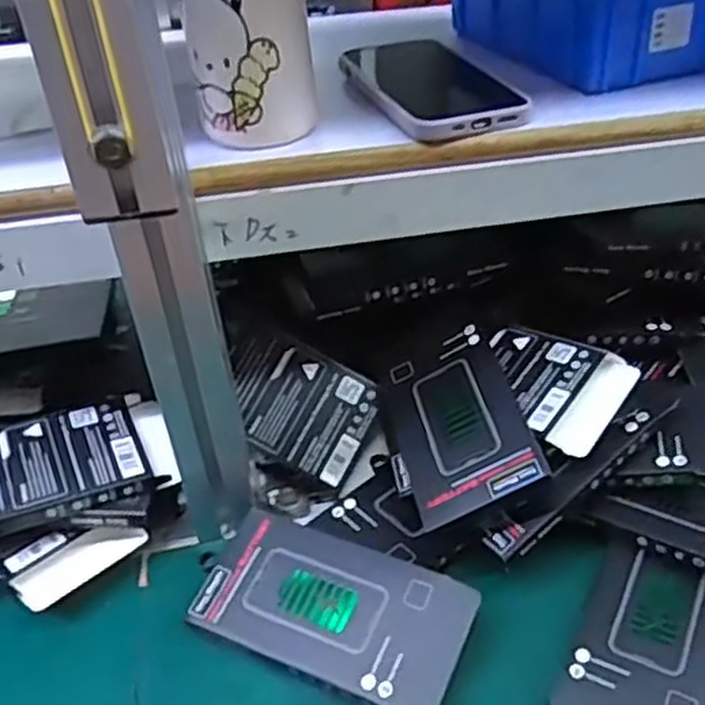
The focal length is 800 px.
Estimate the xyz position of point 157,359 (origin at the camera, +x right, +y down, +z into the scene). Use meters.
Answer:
(-0.105, 0.004, 0.439)

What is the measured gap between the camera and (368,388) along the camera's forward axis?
0.542 metres

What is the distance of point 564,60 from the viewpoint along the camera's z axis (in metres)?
0.485

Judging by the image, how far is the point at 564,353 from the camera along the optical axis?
0.504 metres

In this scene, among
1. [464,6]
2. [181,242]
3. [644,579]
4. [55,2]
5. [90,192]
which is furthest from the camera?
[464,6]

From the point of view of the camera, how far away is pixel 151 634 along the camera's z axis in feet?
1.506

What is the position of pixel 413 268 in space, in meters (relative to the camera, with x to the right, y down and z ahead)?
(0.046, -0.063, 0.606)

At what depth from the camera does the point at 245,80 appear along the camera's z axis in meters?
0.418

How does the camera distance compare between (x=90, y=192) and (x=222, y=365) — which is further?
(x=222, y=365)

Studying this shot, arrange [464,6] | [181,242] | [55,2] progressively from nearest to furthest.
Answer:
[55,2] → [181,242] → [464,6]

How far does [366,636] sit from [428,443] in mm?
115

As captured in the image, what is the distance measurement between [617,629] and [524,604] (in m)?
0.051

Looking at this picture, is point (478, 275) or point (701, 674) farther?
point (478, 275)

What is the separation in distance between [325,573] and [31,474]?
0.184 metres

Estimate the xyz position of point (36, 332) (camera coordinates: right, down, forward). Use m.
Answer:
(-0.229, -0.014, 0.597)

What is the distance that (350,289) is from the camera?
0.595m

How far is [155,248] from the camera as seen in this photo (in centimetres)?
40.3

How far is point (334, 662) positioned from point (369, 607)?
0.111ft

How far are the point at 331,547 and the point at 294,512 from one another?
63 mm

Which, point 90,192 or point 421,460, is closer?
point 90,192

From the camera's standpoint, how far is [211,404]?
0.463 meters

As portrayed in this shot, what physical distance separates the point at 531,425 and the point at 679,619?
0.133 metres

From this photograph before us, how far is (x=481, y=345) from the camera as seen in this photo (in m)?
0.514
